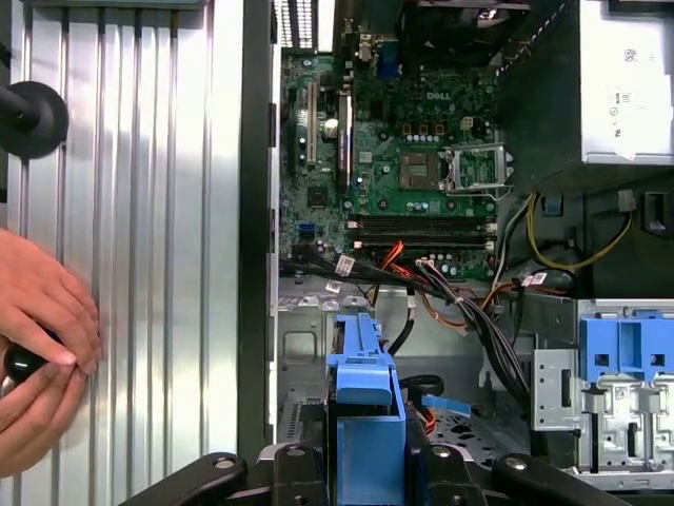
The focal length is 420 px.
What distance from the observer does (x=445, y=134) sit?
0.458 metres

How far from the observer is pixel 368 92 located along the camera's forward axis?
456 millimetres

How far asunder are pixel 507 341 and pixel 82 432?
0.452m

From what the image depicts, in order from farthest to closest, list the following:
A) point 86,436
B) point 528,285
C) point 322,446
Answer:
point 86,436, point 528,285, point 322,446

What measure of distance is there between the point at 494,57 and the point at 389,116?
0.123 metres

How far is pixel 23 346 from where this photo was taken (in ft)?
1.253

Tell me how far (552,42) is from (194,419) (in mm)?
512

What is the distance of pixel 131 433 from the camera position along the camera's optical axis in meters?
0.454

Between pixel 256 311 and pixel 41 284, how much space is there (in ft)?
0.871

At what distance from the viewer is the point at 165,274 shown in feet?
1.507

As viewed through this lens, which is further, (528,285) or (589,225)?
(589,225)

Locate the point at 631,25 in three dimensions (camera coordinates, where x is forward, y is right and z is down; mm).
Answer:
(330, 236, -184)

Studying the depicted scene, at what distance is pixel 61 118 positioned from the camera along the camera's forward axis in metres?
0.456

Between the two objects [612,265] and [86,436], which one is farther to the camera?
[86,436]

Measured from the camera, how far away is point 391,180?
45.5 centimetres

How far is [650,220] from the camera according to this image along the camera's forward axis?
328 mm

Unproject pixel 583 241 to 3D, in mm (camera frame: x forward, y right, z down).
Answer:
(469, 282, -17)

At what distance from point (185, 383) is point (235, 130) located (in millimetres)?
285

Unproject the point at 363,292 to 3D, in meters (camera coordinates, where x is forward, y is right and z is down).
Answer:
(0.407, 0.028, 0.034)

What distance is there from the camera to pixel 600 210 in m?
0.447

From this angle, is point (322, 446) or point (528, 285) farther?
point (528, 285)

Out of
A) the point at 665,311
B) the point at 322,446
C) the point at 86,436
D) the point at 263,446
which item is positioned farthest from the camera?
the point at 86,436

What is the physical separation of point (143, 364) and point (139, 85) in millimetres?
310
